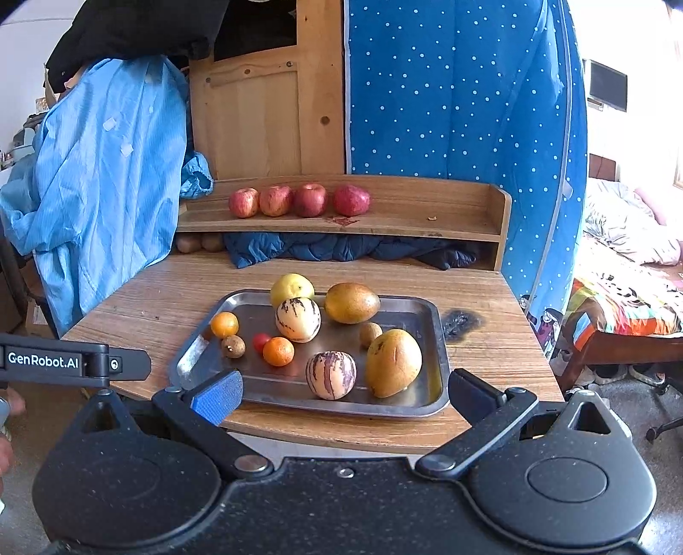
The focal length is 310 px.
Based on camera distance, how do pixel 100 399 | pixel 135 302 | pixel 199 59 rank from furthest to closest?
pixel 199 59 → pixel 135 302 → pixel 100 399

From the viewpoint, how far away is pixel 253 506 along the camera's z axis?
0.144 ft

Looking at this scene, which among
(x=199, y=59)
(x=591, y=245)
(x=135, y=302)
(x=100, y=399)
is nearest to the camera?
(x=100, y=399)

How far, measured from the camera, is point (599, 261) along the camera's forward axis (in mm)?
1307

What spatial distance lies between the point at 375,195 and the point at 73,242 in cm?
59.3

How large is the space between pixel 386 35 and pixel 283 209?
393mm

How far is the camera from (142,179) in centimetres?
53.5

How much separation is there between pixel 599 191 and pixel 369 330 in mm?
2697

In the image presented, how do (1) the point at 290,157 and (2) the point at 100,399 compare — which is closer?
(2) the point at 100,399

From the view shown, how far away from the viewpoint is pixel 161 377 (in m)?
0.320

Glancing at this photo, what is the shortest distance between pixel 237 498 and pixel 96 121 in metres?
0.629

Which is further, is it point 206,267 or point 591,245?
point 591,245

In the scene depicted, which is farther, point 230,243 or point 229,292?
point 230,243

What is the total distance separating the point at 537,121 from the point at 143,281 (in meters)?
0.795

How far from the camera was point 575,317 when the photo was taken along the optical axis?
1009 mm

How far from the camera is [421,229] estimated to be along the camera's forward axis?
525 millimetres

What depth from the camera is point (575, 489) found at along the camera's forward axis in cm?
4.0

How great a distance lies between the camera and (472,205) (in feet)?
1.912

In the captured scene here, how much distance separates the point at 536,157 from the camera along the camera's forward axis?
0.472 m

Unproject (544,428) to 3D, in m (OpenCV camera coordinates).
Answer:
(0.060, 0.040, 0.076)

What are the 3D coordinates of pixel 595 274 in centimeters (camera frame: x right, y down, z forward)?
(117.2, -9.1, 115.9)

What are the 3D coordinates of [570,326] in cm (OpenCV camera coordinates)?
(89.1, 12.8, 103.2)

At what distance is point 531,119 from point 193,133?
0.706 meters
